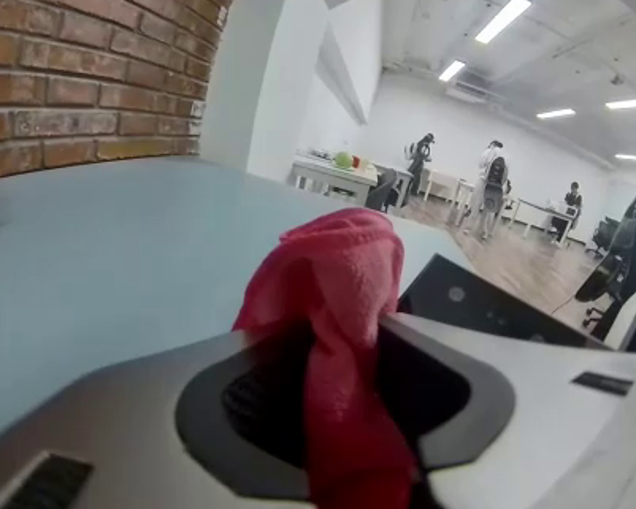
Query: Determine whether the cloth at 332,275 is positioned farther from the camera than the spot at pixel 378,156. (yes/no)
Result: No
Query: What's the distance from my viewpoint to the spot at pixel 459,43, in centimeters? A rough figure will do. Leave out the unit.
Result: 246
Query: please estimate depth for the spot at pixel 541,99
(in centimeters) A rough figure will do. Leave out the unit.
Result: 290
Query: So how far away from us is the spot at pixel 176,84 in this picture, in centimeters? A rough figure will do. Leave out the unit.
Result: 48
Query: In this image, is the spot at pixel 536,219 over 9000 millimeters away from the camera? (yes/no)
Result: No
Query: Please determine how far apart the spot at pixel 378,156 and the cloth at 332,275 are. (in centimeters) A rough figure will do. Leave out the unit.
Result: 484
